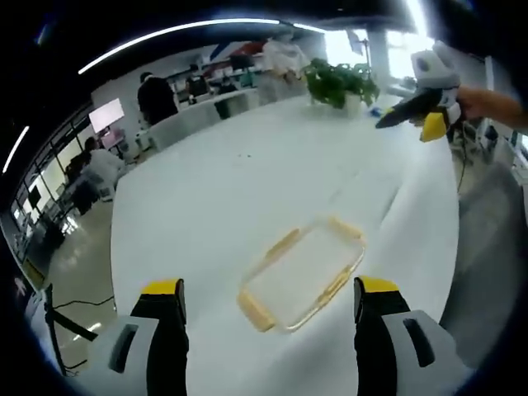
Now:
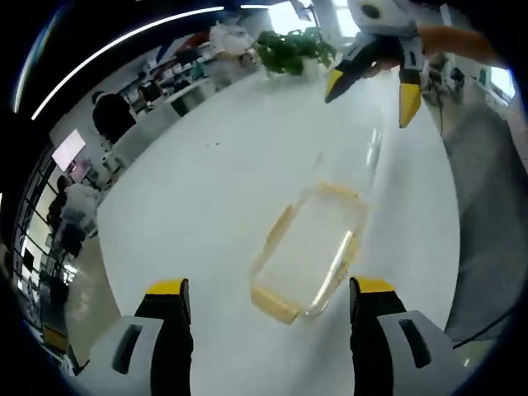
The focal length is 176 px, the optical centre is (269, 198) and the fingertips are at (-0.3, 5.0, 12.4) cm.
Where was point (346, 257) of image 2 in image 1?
[332, 287]
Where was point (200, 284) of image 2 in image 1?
[196, 277]
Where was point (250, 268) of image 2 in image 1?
[244, 275]
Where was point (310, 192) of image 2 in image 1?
[319, 224]
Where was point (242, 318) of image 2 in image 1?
[225, 315]
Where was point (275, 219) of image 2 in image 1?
[280, 237]
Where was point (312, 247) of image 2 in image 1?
[305, 271]
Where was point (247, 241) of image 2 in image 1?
[250, 250]
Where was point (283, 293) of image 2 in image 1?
[267, 304]
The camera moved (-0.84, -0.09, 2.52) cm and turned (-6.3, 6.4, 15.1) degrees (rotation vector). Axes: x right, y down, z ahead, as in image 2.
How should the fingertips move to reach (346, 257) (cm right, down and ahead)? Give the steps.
Match in image 1: (332, 287)
Lens distortion: too large to triangulate
Depth ~ 19.6 cm
Right of the camera ~ 9.6 cm
Down from the camera ~ 7.5 cm
Offset = (right, down, depth) - fingertips = (9.6, 7.5, 19.6) - (-0.3, 5.0, 12.4) = (9.9, 2.5, 7.2) cm
Would closing now pinch that exact spot? no
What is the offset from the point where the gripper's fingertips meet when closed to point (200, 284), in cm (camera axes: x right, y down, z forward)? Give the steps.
Match in image 1: (196, 277)
Lens distortion: too large to triangulate
Depth ~ 22.5 cm
Right of the camera ~ -10.3 cm
Down from the camera ~ 12.9 cm
Offset = (right, down, depth) - fingertips = (-10.3, 12.9, 22.5) - (-0.3, 5.0, 12.4) = (-10.0, 7.9, 10.1) cm
Would closing now pinch that exact spot? no
